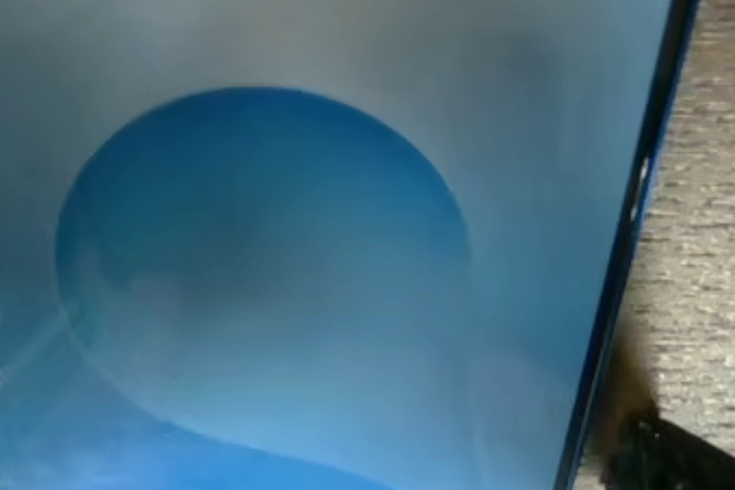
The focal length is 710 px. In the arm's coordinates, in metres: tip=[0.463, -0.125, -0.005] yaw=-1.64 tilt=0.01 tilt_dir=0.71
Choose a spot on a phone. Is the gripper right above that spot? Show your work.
Phone: pixel (265, 46)
Where the gripper would land: (295, 449)
Gap right in the image ~ -0.003 m
Gap up in the image ~ 0.055 m
Image right, in the arm's axes = (cos(yaw), sin(yaw)) = (cos(-1.64), sin(-1.64)) = (-0.069, -0.998)
Image up, in the arm's axes = (-sin(yaw), cos(yaw)) = (0.998, -0.069)
Move = gap right * image right + gap up * image up = -0.003 * (-0.069, -0.998) + 0.055 * (0.998, -0.069) = (0.055, -0.001) m
Target = tip + move = (0.463, -0.125) + (0.055, -0.001) = (0.518, -0.126) m
Length of the move = sqrt(0.055**2 + (-0.001)**2) = 0.055 m
Lined up (within 0.02 m)? 0.055 >= 0.02, so no
